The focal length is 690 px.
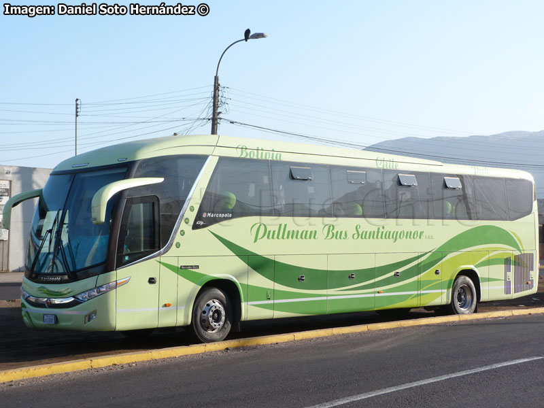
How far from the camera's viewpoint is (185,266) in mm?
11500

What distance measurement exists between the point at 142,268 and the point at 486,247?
32.0 ft

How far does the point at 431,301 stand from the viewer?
52.7 feet

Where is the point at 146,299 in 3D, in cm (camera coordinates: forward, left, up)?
(1091, 198, -151)

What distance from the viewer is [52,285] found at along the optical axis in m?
10.6

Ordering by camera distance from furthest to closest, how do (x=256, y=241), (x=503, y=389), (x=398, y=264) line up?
(x=398, y=264), (x=256, y=241), (x=503, y=389)

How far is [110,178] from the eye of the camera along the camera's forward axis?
11.0m

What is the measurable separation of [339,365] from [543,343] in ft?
13.9

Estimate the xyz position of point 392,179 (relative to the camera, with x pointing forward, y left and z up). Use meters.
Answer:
(15.26, -2.67, 0.53)

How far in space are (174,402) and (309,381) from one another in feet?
6.00

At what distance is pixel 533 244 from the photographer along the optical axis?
18562mm

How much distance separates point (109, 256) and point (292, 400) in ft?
14.2

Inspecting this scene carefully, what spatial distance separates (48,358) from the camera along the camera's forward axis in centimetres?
1053

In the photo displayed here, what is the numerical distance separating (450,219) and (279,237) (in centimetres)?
537

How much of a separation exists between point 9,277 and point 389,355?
24.7 metres

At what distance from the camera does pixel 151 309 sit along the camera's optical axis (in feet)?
36.0

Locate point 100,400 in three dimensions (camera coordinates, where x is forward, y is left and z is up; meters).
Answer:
(7.50, 1.86, -2.13)

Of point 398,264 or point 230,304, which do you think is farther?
point 398,264

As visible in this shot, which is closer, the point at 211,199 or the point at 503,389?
the point at 503,389

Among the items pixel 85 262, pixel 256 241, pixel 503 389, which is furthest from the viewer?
pixel 256 241

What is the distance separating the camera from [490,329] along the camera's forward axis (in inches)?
544

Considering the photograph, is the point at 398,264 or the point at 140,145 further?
the point at 398,264

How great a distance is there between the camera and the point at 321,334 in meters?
12.7
